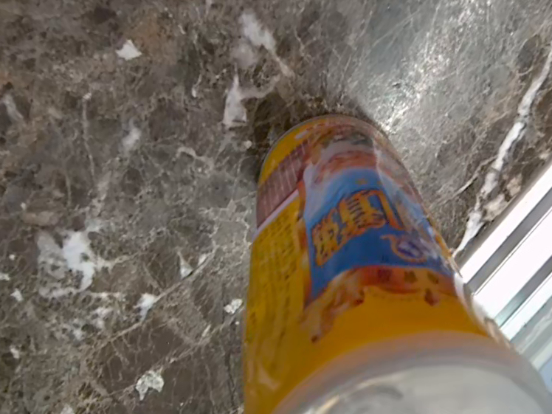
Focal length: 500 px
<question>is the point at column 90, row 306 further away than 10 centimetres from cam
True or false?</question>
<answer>True.</answer>
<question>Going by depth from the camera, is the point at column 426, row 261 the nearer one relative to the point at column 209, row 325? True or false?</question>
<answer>True.</answer>
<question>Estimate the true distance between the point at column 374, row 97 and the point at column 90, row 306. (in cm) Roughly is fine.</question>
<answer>15</answer>
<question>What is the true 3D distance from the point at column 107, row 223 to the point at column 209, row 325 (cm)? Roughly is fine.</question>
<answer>7</answer>
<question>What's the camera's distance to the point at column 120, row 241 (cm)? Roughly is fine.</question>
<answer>24</answer>
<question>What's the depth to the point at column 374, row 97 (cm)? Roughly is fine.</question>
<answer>21</answer>
